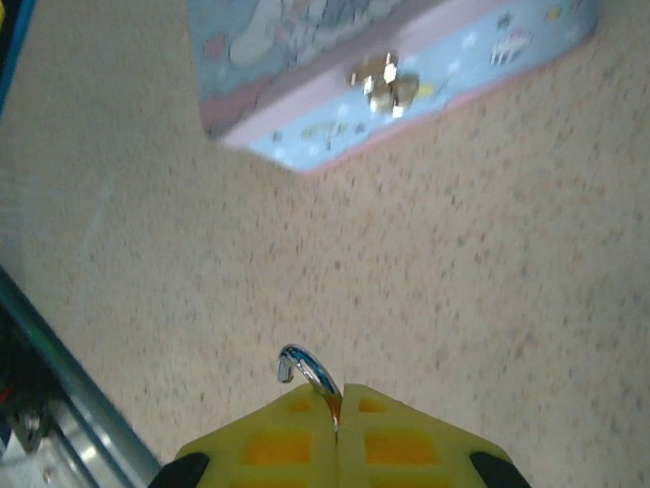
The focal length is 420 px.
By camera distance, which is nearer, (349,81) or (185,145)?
(349,81)

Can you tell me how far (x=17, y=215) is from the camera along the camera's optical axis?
485 mm

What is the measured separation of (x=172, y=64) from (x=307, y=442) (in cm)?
36.3

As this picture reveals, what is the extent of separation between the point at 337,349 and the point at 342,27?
15.9 centimetres

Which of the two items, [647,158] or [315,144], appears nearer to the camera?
[647,158]

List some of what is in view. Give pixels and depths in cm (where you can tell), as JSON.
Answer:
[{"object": "padlock", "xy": [306, 368]}, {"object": "table", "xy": [501, 268], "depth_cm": 19.1}, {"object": "tin box", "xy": [437, 45], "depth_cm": 16.3}]

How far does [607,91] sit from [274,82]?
144 millimetres

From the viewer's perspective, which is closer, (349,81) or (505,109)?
(349,81)

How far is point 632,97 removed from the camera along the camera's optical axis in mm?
172

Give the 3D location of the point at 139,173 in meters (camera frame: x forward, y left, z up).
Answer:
(0.361, 0.159, 0.060)

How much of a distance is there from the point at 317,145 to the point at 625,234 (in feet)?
0.482

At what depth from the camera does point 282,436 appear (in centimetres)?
7.2

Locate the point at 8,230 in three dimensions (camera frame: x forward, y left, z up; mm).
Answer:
(494, 374, 16)

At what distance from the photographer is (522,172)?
0.192m

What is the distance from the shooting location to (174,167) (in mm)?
335

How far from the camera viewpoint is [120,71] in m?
0.401

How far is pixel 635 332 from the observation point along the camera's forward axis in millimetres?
161

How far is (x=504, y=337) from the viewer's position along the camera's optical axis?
0.186 metres
